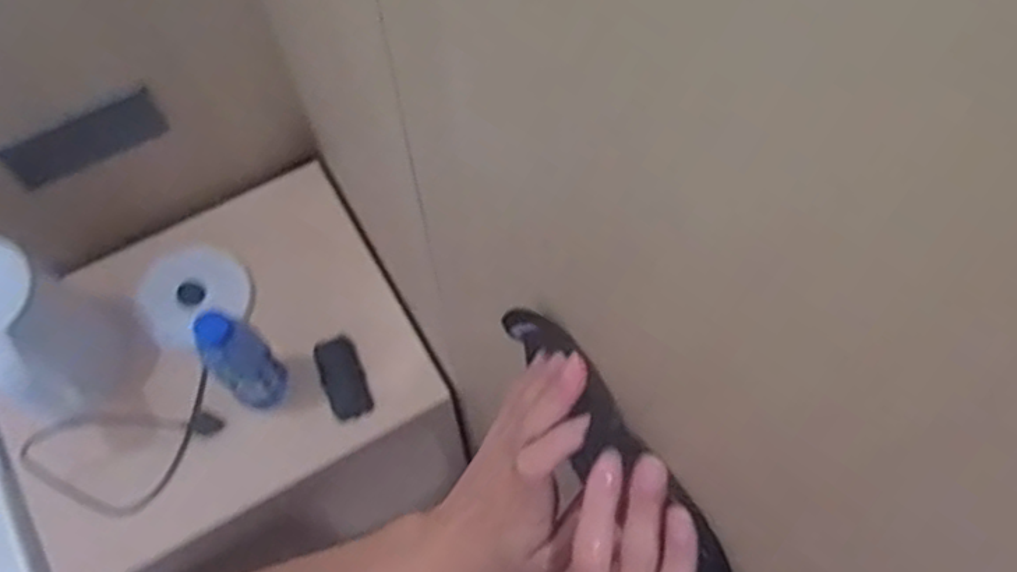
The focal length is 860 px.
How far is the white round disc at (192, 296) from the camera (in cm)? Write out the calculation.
Endpoints: (144, 325), (243, 264)
Real size ≈ 13.8 cm
Size in pixels = √((243 - 144)² + (325 - 264)²) = 116 px
Depth = focal length · real size / size in pixels = 860 · 13.8 / 116 = 102.3 cm
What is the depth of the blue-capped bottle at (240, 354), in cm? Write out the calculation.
Endpoints: (201, 313), (278, 405)
Real size ≈ 12.8 cm
Size in pixels = √((278 - 201)² + (405 - 313)²) = 120 px
Depth = focal length · real size / size in pixels = 860 · 12.8 / 120 = 91.7 cm
